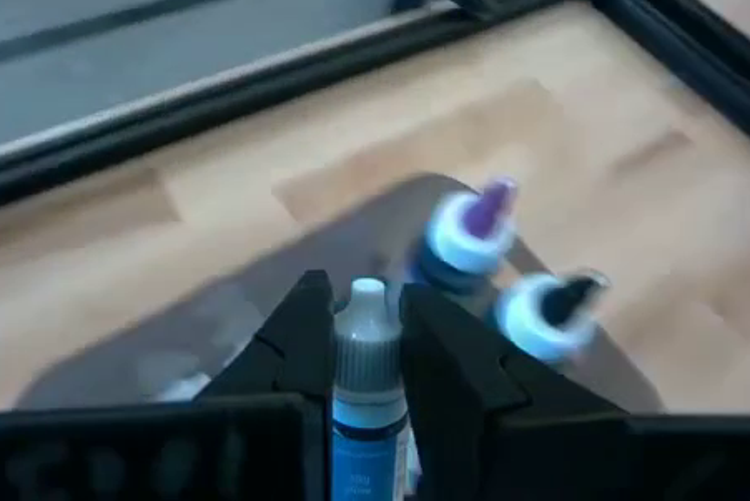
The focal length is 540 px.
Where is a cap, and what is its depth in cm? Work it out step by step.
Pixel: (381, 373)
Endpoints: (366, 278), (369, 401)
Size in pixels = sqrt((369 - 366)**2 + (401 - 278)**2) = 123 px
Real size ~ 2.2 cm
Depth = focal length * real size / size in pixels = 540 * 2.2 / 123 = 9.7 cm
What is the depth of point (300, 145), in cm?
33.6
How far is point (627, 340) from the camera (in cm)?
29.6
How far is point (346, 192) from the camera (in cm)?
32.3
